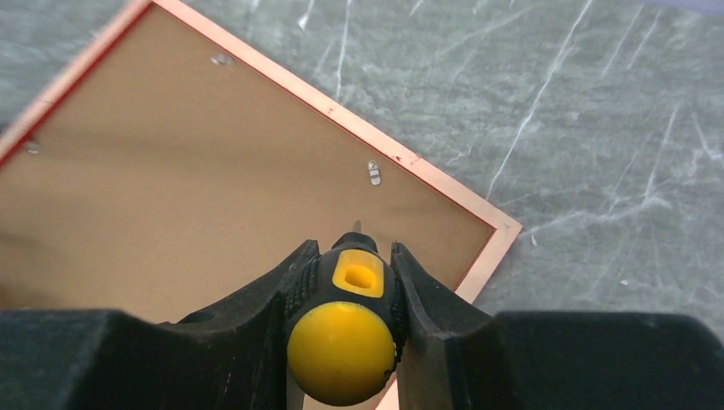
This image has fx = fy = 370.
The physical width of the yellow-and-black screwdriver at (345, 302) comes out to 3.8 cm.
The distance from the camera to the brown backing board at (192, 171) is 33.7 cm.
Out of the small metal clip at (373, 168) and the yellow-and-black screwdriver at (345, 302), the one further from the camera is the small metal clip.
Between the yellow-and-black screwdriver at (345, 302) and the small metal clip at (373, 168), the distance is 23.9 cm.
